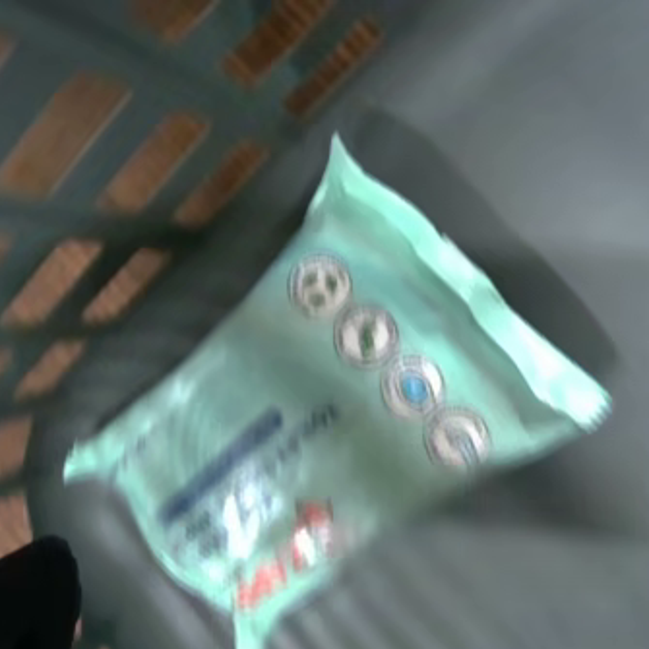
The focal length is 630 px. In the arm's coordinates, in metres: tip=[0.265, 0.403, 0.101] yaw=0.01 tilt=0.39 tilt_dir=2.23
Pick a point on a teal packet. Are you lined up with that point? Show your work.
Teal packet: at (370, 386)
Going straight down, the gripper lands at: (448, 465)
Offset right in the picture ~ -0.018 m
Offset up in the picture ~ 0.017 m
Picture right, in the arm's axes = (cos(yaw), sin(yaw)) = (cos(0.01), sin(0.01)) = (1.000, 0.010)
Picture up, in the arm's axes = (-sin(yaw), cos(yaw)) = (-0.010, 1.000)
Move = offset right * picture right + offset up * picture up = -0.018 * (1.000, 0.010) + 0.017 * (-0.010, 1.000) = (-0.018, 0.017) m
Goal = tip + move = (0.265, 0.403) + (-0.018, 0.017) = (0.247, 0.420) m
Distance to move = sqrt((-0.018)**2 + 0.017**2) = 0.025 m
Lined up (within 0.02 m)? 0.025 >= 0.02, so no
